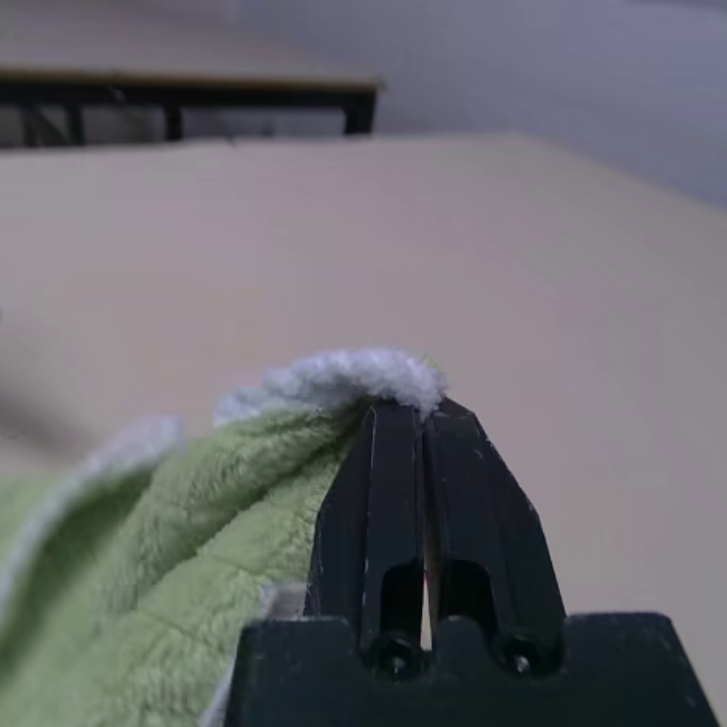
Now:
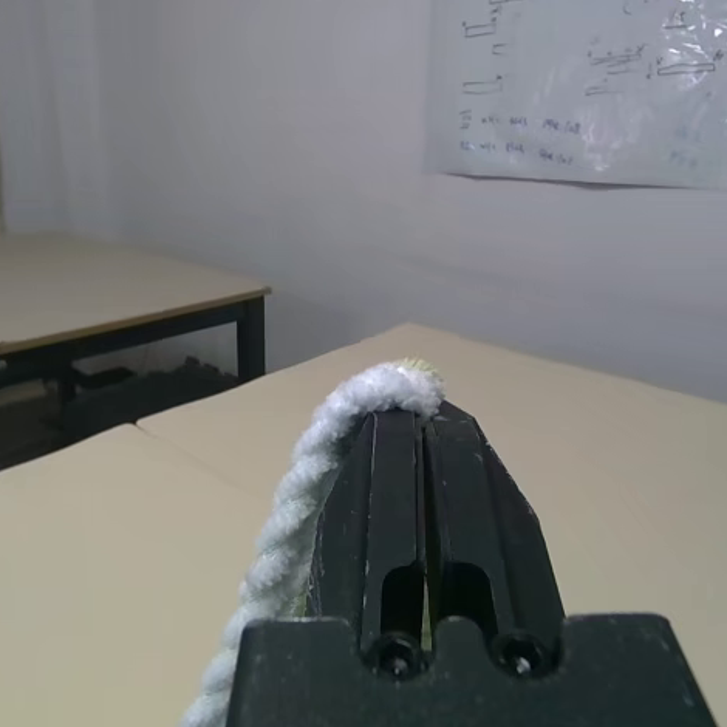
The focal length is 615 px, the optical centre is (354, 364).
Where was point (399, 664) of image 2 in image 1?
on the gripper
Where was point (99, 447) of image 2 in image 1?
[193, 155]
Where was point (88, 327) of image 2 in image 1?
[200, 77]
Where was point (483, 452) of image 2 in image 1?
on the gripper
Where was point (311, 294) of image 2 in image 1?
[424, 111]
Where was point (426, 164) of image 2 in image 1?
out of view
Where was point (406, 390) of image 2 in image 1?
moved
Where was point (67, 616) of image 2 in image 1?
[143, 245]
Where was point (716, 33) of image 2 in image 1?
out of view
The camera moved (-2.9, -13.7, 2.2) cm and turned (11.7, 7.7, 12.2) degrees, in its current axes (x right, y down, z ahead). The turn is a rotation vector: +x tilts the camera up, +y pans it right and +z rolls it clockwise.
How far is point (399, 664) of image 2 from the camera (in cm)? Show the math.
In image 1: it moves with the camera, so can't triangulate
Depth ~ 6.9 cm
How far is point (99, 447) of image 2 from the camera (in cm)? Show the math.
In image 1: (193, 155)
Lens distortion: small
With the camera's turn undone = (193, 155) rotated by (-11.7, -7.7, -12.2) degrees = (82, 327)
Shift in y = 327 - 447 = -120 px
Pixels from centre = 327 - 364 = -37 px
Depth = (focal length * move down - pixels from centre * move ahead) / shift = (615 * (-13.7) - (-37) * 2.2) / (-120) = (-8425.5 - (-81.4)) / (-120) = -8344.1 / (-120) = 69.5 cm
